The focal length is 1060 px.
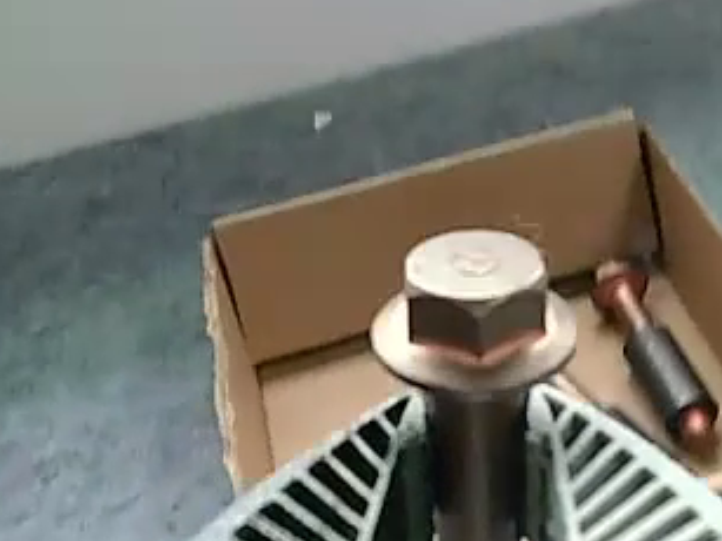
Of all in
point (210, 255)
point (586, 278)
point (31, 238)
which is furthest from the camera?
point (31, 238)

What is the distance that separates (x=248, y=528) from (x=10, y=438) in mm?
294

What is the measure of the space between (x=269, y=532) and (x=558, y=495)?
0.093ft

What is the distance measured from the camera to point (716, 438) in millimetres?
313

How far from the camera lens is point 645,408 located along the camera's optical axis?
0.327 metres

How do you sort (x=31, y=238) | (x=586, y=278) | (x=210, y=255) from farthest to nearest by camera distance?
(x=31, y=238)
(x=586, y=278)
(x=210, y=255)

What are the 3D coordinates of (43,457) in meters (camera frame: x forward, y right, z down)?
(0.367, -0.103, 0.061)

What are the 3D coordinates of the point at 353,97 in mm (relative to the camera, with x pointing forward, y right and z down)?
(494, -3, -80)

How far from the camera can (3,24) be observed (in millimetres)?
466

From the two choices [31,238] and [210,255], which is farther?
[31,238]

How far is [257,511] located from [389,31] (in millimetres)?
420

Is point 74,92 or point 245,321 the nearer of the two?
point 245,321

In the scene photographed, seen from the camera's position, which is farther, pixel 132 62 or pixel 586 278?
pixel 132 62

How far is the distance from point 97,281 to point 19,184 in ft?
0.283

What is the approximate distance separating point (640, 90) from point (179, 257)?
210mm

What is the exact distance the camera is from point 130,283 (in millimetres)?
425

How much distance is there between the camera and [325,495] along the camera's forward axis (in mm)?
108

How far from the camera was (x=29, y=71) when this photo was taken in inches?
18.91

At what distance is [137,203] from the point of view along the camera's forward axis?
46.2cm

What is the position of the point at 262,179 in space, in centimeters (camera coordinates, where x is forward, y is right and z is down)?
(45.9, -4.2, -3.9)

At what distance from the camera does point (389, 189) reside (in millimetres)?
349

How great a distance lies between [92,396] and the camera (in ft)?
1.258

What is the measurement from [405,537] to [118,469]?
254 mm
